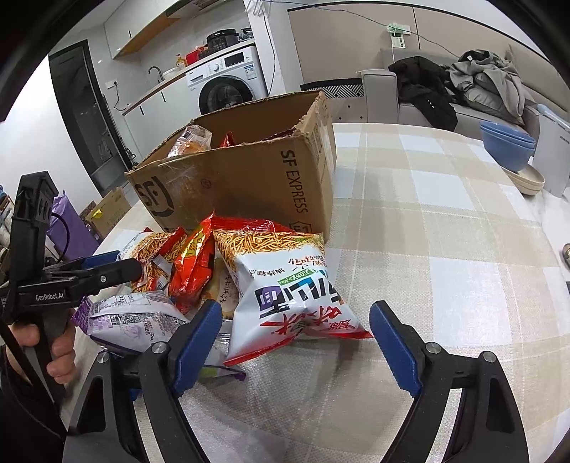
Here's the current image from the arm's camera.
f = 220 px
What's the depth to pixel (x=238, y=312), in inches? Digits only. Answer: 4.5
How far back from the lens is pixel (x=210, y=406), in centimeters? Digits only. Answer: 11.5
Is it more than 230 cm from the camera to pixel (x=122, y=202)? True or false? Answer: False
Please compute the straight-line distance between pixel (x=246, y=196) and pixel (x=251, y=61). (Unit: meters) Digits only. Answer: 1.982
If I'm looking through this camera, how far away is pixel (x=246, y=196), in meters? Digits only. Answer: 0.171
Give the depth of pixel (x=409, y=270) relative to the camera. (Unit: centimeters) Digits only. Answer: 16.4
